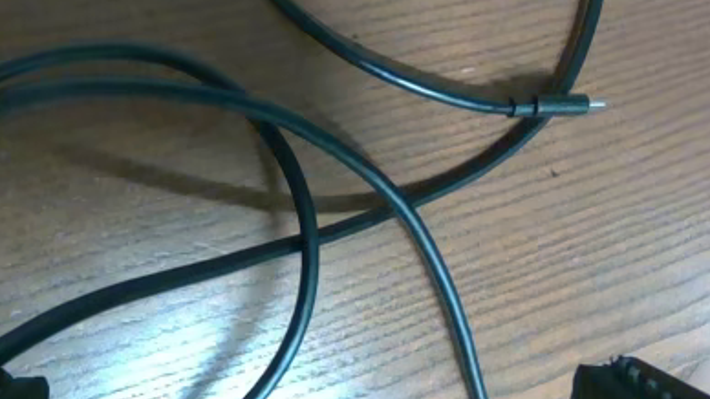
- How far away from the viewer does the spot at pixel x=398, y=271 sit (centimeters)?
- 18.3 cm
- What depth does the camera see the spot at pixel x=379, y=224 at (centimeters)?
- 17.9 cm
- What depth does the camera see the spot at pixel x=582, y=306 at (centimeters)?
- 21.2 cm
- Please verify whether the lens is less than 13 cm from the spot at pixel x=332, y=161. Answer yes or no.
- No
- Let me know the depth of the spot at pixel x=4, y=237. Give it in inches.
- 5.5 in
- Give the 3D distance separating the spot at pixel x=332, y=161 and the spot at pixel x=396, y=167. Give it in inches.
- 0.8 in
